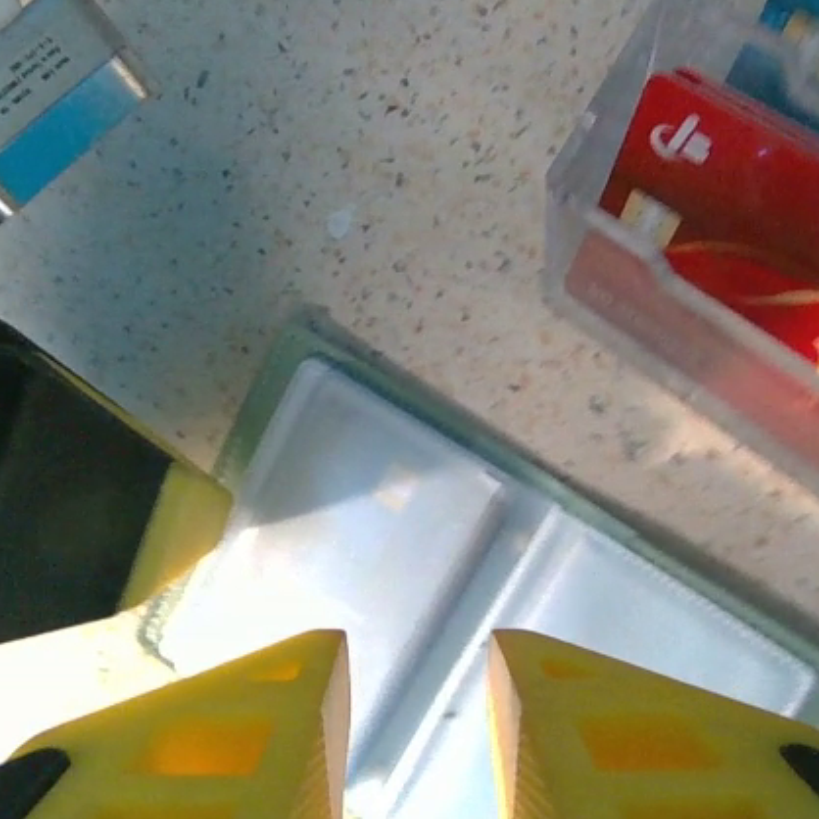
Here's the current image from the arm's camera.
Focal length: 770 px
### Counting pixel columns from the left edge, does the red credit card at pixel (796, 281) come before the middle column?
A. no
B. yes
A. no

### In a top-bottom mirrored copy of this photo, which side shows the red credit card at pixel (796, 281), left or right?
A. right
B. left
A. right

